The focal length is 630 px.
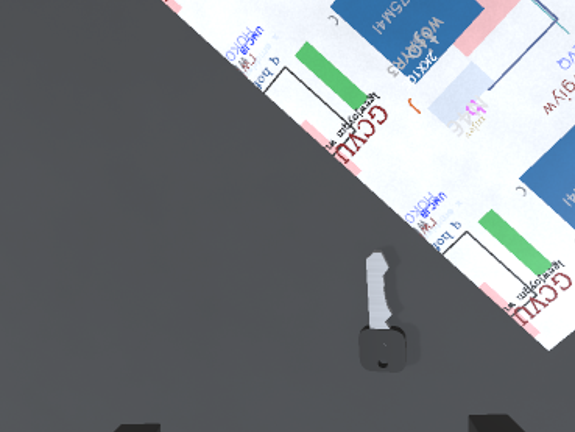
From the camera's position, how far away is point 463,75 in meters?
0.21

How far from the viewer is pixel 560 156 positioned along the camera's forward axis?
20.6cm

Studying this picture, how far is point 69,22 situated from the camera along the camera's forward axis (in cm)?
24.1

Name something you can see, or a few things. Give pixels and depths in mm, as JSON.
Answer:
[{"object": "key", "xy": [379, 329], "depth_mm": 241}]

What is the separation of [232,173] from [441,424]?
0.13 meters

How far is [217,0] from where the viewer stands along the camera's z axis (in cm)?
22.2

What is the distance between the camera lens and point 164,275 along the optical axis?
0.26 meters

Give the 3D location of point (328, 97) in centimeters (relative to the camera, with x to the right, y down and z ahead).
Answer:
(1.5, -4.2, 22.2)

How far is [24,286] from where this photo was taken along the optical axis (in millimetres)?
286

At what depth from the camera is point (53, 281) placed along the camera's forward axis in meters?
0.28

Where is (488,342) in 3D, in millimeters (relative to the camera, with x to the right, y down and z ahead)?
(75, 47, 234)

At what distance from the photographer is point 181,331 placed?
27.1 cm
